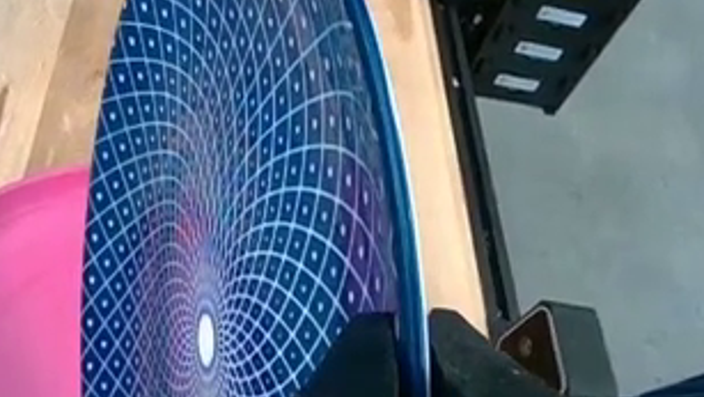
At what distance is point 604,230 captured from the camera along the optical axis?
129.6 cm

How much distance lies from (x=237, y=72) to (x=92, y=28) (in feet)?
0.944

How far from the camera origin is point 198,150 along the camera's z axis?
18.0 centimetres

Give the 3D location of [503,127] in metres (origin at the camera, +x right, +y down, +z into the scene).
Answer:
(0.276, -0.130, 1.387)

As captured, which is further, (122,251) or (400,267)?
(122,251)

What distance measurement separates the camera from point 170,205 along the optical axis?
0.634ft

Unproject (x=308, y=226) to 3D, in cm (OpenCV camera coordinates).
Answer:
(-0.8, 0.5, 14.0)

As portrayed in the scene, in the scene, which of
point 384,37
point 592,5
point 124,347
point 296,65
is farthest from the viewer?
point 592,5

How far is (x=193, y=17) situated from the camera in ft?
0.574

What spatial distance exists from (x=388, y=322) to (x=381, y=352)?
11 mm

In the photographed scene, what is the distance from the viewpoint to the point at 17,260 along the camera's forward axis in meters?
0.301

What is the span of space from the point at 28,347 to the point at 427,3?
354 mm

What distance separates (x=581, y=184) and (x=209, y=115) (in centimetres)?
125.8

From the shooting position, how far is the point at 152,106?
19.7 cm

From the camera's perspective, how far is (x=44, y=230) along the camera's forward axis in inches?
12.12

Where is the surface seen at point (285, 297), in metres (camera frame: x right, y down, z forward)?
(-0.014, 0.020, 0.147)

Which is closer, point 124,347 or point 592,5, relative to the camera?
point 124,347

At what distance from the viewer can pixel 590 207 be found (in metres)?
1.323

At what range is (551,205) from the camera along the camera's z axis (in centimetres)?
129.4

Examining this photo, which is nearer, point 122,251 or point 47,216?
point 122,251

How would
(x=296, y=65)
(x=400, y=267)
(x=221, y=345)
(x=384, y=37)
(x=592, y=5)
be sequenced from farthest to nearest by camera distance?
(x=592, y=5)
(x=384, y=37)
(x=221, y=345)
(x=296, y=65)
(x=400, y=267)

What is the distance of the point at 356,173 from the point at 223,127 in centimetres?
5.5

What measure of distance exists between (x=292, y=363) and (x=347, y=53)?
60mm
